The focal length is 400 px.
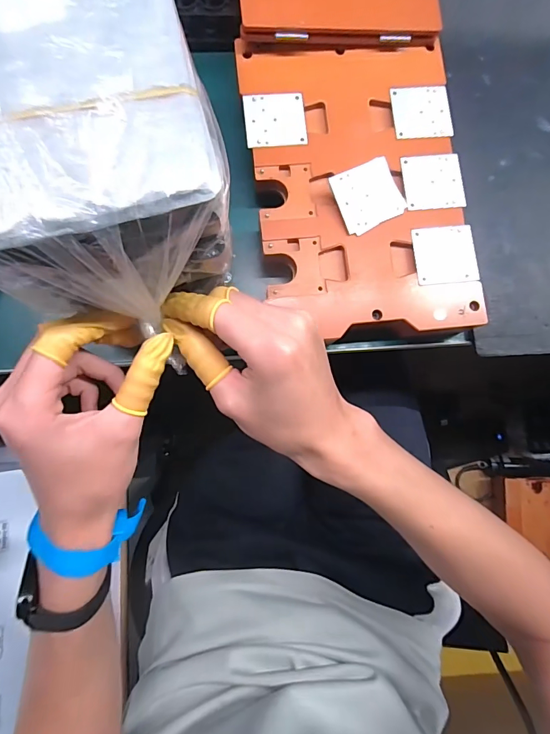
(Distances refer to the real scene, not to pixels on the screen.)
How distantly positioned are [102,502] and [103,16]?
23.0cm

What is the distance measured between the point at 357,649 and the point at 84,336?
382mm

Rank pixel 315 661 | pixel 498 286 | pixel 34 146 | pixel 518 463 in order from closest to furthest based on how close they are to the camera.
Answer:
1. pixel 34 146
2. pixel 498 286
3. pixel 315 661
4. pixel 518 463

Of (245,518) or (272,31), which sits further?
(245,518)

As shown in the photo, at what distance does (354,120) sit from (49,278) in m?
0.267

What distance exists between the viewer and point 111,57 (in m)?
0.151

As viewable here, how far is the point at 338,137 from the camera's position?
1.021ft

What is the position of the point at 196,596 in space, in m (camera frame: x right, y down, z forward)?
(-0.081, 0.235, 0.422)

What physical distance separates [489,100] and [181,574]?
1.820ft

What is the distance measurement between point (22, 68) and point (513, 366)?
94.0 centimetres

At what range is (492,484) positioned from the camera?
2.821 feet

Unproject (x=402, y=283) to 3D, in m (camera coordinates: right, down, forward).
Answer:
(0.096, -0.064, 0.305)

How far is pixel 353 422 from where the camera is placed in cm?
26.3

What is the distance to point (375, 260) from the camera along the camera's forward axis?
0.998ft

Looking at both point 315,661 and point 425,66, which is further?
point 315,661

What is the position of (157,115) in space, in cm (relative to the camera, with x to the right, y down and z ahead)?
(-4.7, -9.9, 15.3)

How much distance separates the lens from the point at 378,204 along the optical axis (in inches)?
11.86

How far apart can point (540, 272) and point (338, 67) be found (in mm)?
241

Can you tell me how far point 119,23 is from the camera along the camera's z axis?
0.153 metres

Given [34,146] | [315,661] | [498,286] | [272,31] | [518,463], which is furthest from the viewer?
[518,463]

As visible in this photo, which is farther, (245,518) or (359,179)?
(245,518)

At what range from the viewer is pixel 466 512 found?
290mm

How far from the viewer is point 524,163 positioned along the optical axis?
350 mm
